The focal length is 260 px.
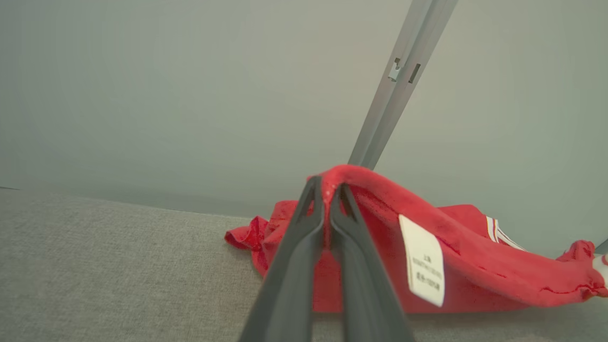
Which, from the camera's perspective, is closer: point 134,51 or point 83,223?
point 83,223

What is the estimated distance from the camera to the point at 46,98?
45.1 cm

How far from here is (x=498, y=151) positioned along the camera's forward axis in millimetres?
535

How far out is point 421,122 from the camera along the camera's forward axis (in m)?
0.50

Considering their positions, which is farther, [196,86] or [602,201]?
[602,201]

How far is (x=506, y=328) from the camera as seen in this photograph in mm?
235

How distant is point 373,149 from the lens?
1.704 feet

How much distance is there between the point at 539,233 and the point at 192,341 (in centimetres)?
91.7

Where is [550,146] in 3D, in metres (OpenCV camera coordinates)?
(0.539, -0.053, 0.526)

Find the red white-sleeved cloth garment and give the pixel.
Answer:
(473, 264)

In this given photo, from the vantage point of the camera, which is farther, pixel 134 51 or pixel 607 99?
pixel 607 99

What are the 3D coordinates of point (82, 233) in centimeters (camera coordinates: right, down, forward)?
(-18.5, 5.3, 22.1)

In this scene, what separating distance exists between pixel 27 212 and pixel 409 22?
1.666 ft

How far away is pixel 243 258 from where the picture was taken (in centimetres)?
23.7

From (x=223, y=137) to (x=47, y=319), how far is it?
14.62 inches

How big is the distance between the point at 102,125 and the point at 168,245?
383 millimetres

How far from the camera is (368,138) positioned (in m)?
0.51

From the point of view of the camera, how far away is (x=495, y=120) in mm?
492
